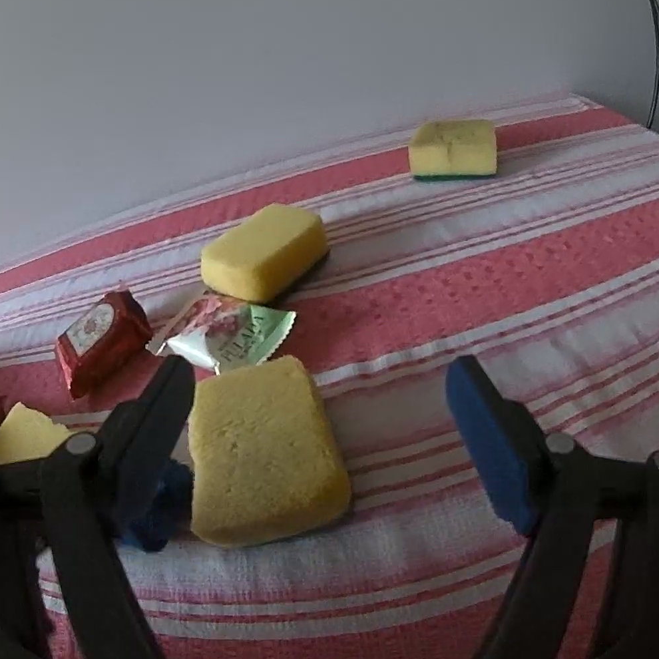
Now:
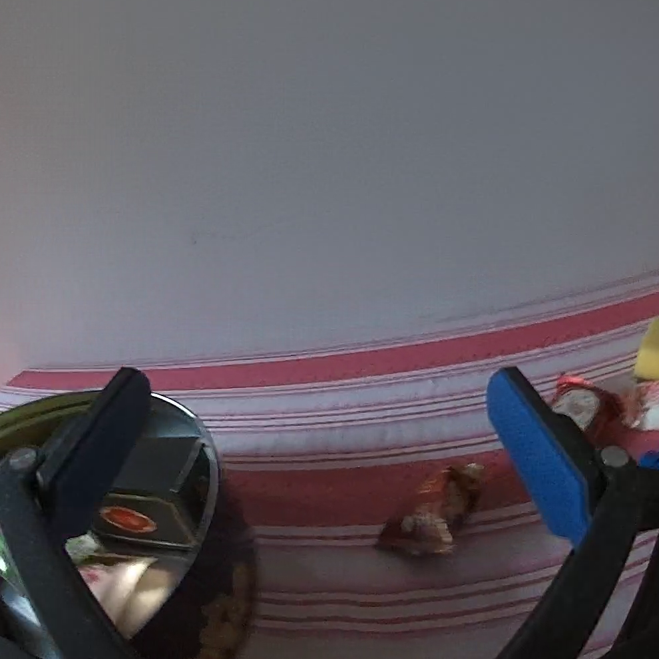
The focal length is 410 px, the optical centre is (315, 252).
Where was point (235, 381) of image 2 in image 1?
out of view
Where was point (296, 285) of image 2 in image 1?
[0, 203]
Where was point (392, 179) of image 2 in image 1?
[38, 90]
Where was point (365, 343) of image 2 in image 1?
[60, 244]
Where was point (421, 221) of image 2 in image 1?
[72, 122]
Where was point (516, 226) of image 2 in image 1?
[169, 104]
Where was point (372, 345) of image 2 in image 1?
[63, 245]
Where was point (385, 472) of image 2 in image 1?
out of view
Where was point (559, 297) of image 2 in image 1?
[248, 170]
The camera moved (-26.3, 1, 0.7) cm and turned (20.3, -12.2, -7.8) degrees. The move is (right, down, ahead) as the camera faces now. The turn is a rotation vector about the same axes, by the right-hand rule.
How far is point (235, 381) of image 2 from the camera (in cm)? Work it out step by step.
Match in image 1: out of view, so can't triangulate
Estimated depth: about 40.8 cm
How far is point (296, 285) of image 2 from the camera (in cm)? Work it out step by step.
Match in image 1: (0, 203)
Lens distortion: too large to triangulate
Estimated depth: about 44.3 cm
